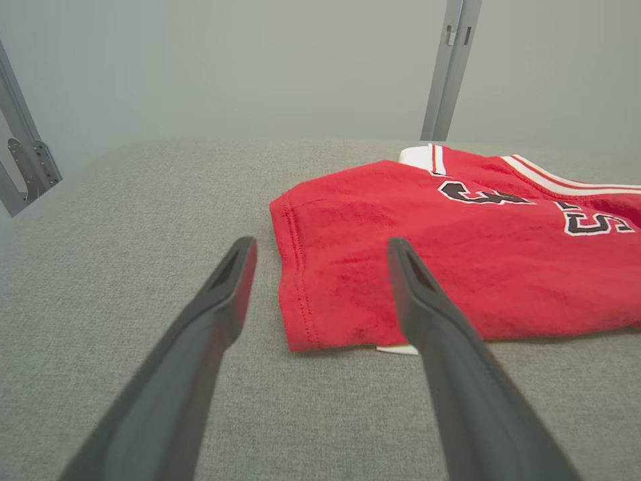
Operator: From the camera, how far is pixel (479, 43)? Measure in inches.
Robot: 27.5 inches.
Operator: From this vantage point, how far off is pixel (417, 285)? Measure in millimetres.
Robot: 84 millimetres.
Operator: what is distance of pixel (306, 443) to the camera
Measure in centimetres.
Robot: 17.2 centimetres.
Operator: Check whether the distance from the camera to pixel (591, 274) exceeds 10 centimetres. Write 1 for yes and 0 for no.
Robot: 1
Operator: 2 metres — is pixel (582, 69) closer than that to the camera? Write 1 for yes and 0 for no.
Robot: 1
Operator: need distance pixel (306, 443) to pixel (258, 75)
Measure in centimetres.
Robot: 74.3 centimetres.
